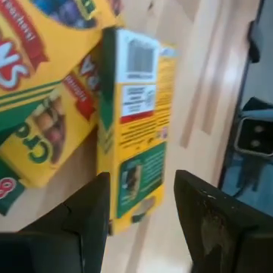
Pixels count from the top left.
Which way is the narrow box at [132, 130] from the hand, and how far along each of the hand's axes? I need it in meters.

0.005 meters left, then 0.012 meters up, then 0.039 meters forward

